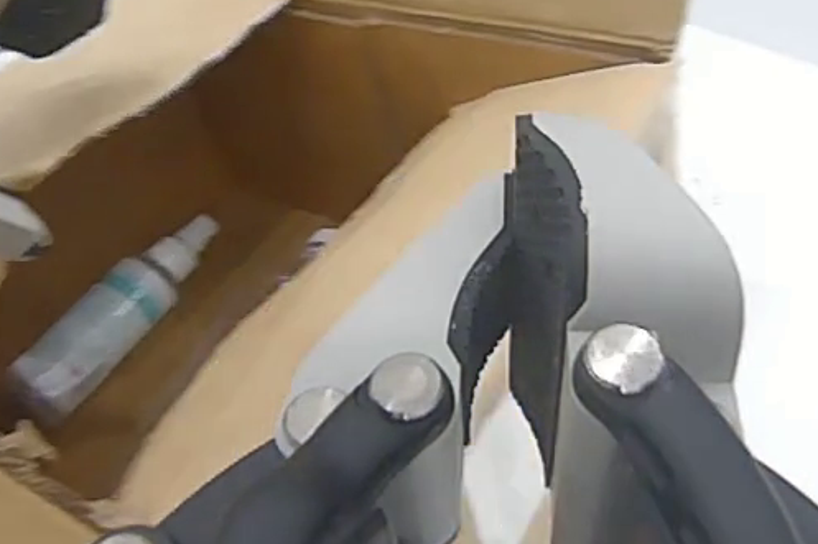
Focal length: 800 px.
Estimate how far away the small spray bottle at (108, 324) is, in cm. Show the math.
Real size ≈ 12.7 cm
Edge pixels: (25, 405), (213, 222)
Apparent size = √((213 − 25)² + (405 − 222)²) = 262 px
Distance = focal length × real size ÷ apparent size = 800 × 12.7 ÷ 262 = 38.8 cm
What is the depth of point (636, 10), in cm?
32.8
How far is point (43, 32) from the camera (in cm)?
32.3
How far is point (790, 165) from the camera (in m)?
0.489
